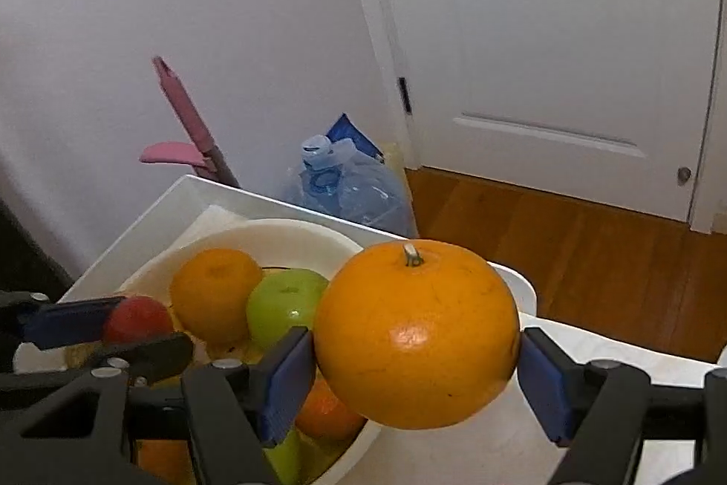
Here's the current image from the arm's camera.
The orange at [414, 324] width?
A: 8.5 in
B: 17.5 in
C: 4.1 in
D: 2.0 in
D: 2.0 in
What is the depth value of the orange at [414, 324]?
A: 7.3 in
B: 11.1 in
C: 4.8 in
C: 4.8 in
